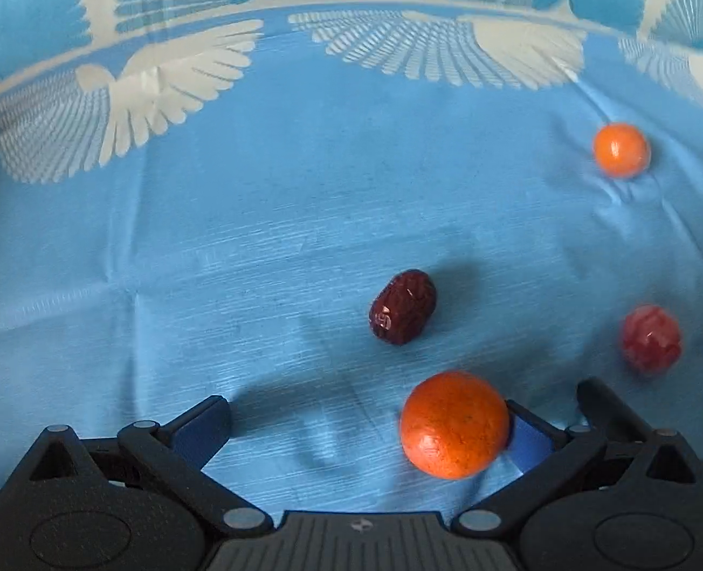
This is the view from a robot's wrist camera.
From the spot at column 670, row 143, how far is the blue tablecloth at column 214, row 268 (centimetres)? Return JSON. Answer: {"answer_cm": 31.2}
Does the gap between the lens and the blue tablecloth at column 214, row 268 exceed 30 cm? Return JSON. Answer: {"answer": false}
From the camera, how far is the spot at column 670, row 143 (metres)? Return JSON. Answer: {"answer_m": 0.212}
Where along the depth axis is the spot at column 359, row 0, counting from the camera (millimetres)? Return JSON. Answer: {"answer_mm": 281}
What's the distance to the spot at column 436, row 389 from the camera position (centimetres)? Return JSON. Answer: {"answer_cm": 12.0}
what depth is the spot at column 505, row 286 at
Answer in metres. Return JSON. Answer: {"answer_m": 0.160}
